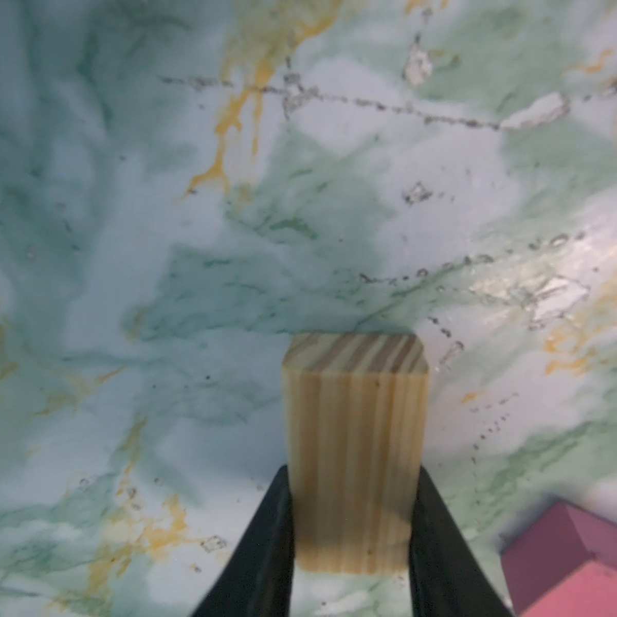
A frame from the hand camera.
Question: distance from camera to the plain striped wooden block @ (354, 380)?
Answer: Roughly 6.8 cm

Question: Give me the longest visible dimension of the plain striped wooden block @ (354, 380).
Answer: Roughly 5.6 cm

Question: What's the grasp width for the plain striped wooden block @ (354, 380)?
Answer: Roughly 2.8 cm

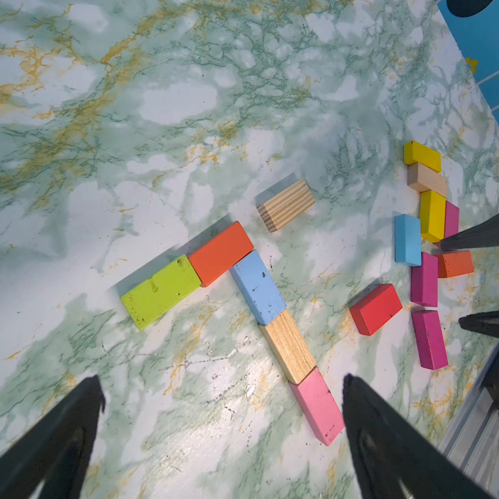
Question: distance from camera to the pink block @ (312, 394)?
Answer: Roughly 26.1 cm

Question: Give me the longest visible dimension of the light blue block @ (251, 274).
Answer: Roughly 6.0 cm

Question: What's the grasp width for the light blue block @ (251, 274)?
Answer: Roughly 3.2 cm

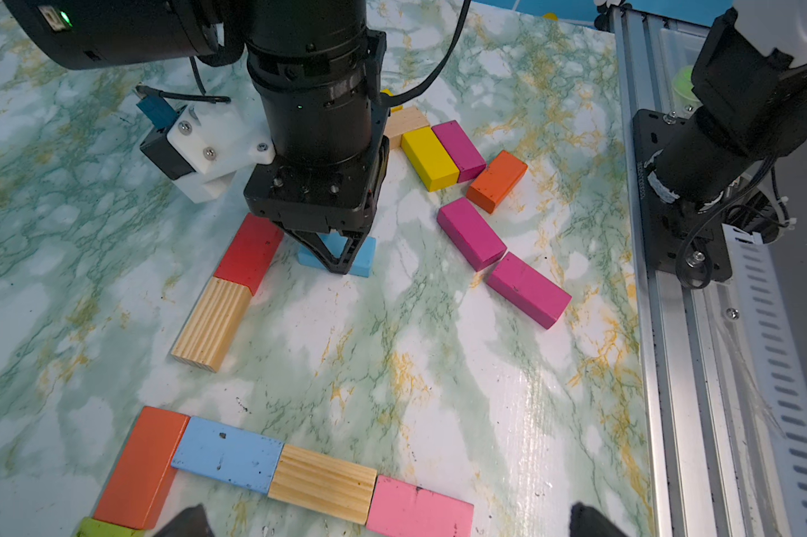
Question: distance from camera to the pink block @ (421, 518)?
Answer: Roughly 22.0 cm

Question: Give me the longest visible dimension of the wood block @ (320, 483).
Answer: Roughly 5.8 cm

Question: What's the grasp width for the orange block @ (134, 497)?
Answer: Roughly 3.3 cm

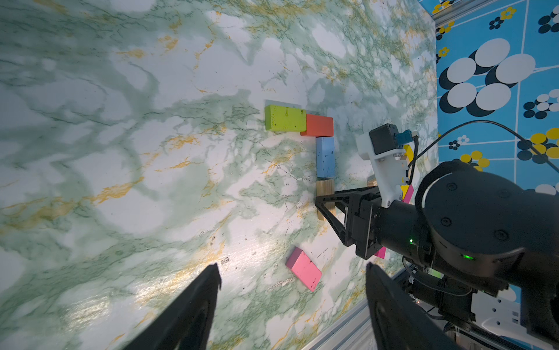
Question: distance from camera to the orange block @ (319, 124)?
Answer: Roughly 30.3 cm

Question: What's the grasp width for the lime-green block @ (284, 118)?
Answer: Roughly 3.1 cm

